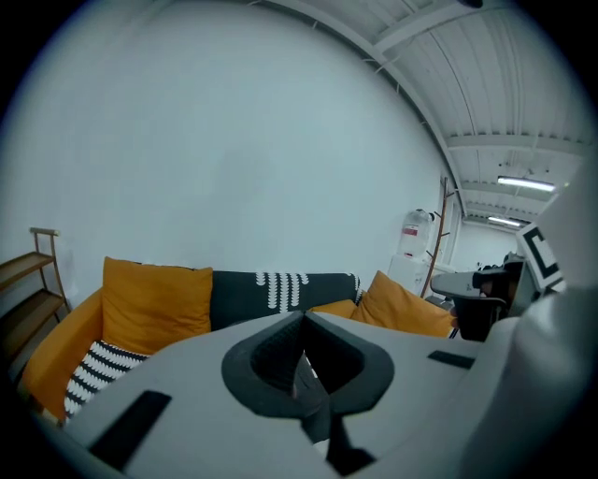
**Question:** Answer this for the image: the white wall at <261, 159> closer to the camera than pixel <365, 146>? Format: JSON
**Answer:** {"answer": true}

**Question:** If I'm looking through this camera, how far away is pixel <335, 282>, in centimeters? Format: JSON
**Answer:** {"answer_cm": 93.1}

**Question:** For this image, determine the depth of pixel <416, 207>. Measure in centimeters. Format: JSON
**Answer:** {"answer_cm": 136.0}

**Question:** Who's closer to the camera, pixel <391, 199> or pixel <298, 300>? Format: JSON
**Answer:** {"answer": "pixel <298, 300>"}

**Question:** Work out how far pixel <269, 269> is from the camera's viewpoint. Measure in centimeters. Format: JSON
**Answer:** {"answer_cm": 77.1}

**Question:** From where this photo was taken, how far away is pixel <410, 151>, in centimeters? Format: JSON
**Answer:** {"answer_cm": 117.7}

**Question:** how far apart the white wall at <261, 159> and pixel <365, 146>
Measure in centimeters. Format: JSON
**Answer:** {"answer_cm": 79.4}

